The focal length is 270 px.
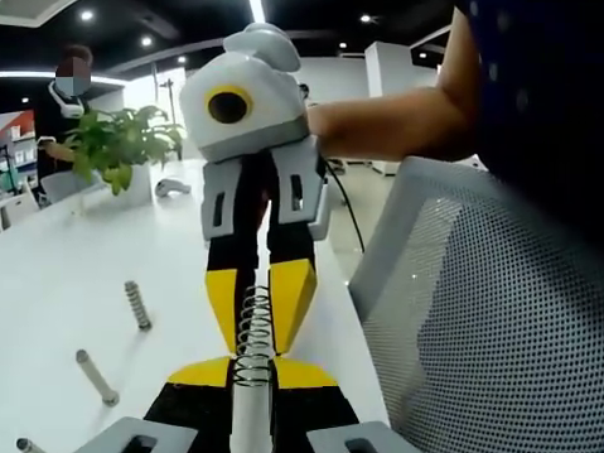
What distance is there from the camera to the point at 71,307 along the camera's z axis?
241 mm

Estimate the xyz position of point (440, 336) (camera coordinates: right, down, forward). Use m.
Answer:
(0.117, 0.087, 0.185)

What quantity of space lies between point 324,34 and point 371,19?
2.985 ft

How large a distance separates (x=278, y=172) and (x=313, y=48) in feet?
17.789

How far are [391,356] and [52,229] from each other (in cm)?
90.4

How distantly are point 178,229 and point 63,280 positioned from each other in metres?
0.253

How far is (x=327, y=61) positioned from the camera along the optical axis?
455.0 centimetres

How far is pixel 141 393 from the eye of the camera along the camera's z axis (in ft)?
0.513

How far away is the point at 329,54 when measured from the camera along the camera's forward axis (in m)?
4.523

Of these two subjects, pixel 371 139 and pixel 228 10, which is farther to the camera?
pixel 228 10

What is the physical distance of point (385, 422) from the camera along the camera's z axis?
0.146 meters

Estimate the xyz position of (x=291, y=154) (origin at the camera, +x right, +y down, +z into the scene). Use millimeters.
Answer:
(-6, -46, 169)

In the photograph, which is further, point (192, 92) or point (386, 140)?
point (386, 140)

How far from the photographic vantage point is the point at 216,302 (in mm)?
134

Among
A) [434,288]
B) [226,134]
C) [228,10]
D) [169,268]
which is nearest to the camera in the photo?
[226,134]

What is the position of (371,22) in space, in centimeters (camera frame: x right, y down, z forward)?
(134.3, -341.9, 343.8)

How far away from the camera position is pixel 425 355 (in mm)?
190

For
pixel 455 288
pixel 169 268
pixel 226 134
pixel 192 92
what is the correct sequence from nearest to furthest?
pixel 192 92 → pixel 226 134 → pixel 455 288 → pixel 169 268

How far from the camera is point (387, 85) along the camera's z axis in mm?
4099

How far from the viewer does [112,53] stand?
3033 millimetres

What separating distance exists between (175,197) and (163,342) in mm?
618

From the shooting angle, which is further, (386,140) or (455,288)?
(386,140)

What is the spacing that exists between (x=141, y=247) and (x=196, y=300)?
0.218 m
